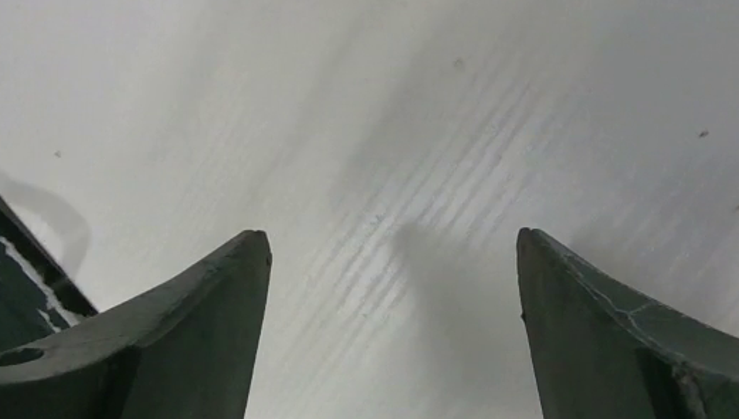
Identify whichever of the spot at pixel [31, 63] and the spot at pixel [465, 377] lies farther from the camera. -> The spot at pixel [31, 63].
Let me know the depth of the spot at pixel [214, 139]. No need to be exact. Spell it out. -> Twenty-two centimetres.
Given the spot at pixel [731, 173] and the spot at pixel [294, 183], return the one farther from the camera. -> The spot at pixel [294, 183].
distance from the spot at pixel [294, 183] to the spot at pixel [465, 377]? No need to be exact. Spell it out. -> Eight centimetres.
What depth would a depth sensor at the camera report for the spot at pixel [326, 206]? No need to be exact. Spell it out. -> Twenty centimetres.
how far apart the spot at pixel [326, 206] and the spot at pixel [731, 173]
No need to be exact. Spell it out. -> Twelve centimetres.
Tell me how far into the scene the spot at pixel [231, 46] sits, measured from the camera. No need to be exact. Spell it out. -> Twenty-two centimetres.
